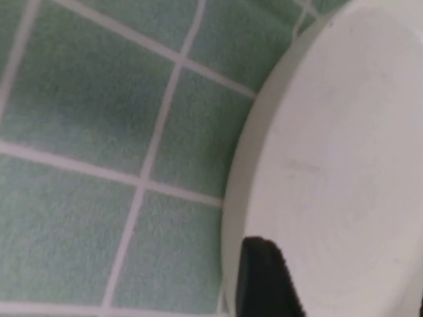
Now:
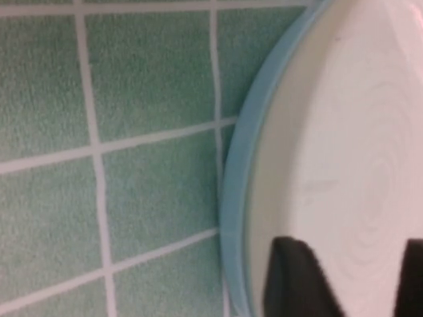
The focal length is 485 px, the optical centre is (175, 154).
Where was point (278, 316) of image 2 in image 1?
on the gripper
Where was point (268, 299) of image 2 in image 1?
on the gripper
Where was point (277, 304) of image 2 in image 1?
on the gripper
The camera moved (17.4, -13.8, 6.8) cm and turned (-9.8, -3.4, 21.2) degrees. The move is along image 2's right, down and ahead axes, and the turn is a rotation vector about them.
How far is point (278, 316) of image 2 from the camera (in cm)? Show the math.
Same point in image 1: it moves with the camera, so can't triangulate
Depth ≈ 8.0 cm
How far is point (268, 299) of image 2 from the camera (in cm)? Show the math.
Same point in image 1: it moves with the camera, so can't triangulate
Depth ≈ 8.3 cm
